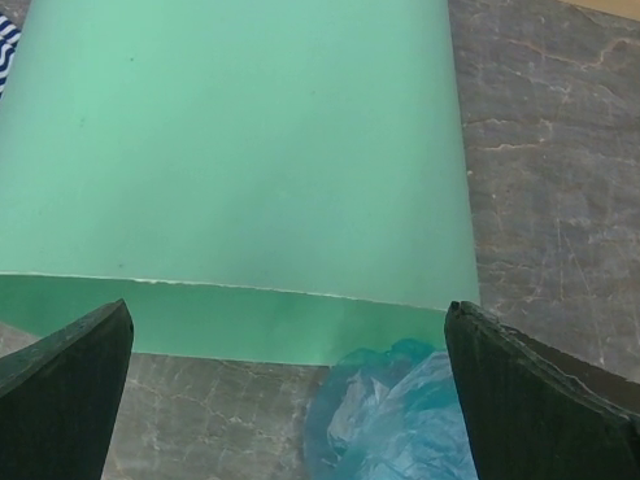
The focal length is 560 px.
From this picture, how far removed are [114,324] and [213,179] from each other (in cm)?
7.3

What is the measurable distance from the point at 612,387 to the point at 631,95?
459 mm

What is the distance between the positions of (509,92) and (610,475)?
1.388 ft

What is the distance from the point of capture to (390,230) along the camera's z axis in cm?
20.2

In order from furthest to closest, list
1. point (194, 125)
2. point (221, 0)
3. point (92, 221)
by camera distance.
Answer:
point (221, 0), point (194, 125), point (92, 221)

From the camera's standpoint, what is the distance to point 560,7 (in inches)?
19.13

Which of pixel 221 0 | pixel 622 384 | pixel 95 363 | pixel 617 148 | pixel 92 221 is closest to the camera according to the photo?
pixel 622 384

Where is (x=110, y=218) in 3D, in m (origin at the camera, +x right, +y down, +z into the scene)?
(-0.067, -0.007, 0.178)

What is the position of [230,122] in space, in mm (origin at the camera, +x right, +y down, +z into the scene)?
(-33, -43, 203)

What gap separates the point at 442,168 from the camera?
23.1 cm

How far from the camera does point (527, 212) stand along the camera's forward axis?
428mm

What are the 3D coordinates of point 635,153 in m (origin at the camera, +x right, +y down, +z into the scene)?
(0.251, -0.069, 0.458)

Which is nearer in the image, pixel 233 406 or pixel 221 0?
pixel 221 0

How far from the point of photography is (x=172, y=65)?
208mm

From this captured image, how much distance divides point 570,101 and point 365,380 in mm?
298

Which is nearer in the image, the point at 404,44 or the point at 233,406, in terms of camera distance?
the point at 404,44

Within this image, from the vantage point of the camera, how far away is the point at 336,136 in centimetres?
21.1

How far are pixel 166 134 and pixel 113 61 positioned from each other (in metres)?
0.04

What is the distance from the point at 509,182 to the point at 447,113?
8.08 inches

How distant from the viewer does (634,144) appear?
460 mm

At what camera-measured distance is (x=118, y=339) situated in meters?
0.14

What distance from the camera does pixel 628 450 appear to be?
0.07 metres

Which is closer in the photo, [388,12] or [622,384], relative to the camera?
[622,384]
